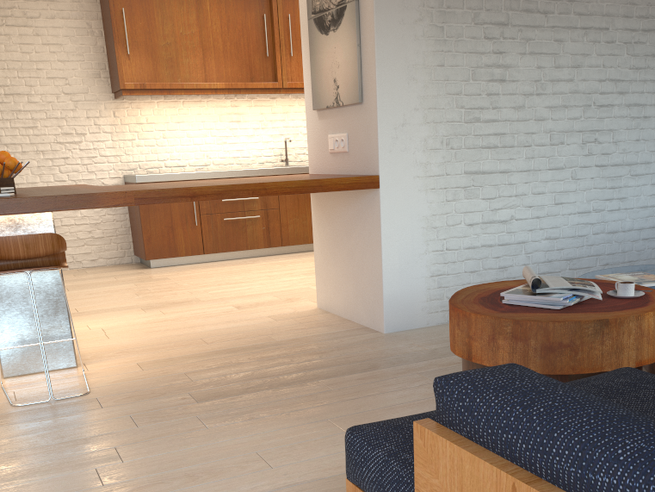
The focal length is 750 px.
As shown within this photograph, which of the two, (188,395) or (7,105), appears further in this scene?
(7,105)

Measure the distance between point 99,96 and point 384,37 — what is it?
179 inches

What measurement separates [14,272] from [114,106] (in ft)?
16.1

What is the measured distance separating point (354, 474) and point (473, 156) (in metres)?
3.14

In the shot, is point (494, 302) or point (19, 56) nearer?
point (494, 302)

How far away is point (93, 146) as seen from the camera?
8041mm

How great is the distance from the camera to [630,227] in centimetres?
524

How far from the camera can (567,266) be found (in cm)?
504

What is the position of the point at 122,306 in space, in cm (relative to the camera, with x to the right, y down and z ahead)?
(-157, 47, 581)

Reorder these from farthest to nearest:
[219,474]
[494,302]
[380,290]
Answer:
[380,290], [494,302], [219,474]

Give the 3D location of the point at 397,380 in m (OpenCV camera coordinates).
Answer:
(0.33, 0.64, 3.53)

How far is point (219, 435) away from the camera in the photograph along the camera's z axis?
9.59 ft

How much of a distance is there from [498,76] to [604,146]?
0.96 meters

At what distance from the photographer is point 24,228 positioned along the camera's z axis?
3.94 m

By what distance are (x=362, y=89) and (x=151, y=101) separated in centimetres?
432

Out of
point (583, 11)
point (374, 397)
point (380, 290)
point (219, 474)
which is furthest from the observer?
point (583, 11)

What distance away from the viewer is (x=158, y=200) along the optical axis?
12.7ft

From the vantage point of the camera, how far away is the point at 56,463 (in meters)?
2.73

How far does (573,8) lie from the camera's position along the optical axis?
4845 mm

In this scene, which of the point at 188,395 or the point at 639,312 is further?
the point at 188,395

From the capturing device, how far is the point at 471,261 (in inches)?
185

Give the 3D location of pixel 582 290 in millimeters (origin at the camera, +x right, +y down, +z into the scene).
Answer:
(998, 173, 2930)

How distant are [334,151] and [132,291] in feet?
8.25
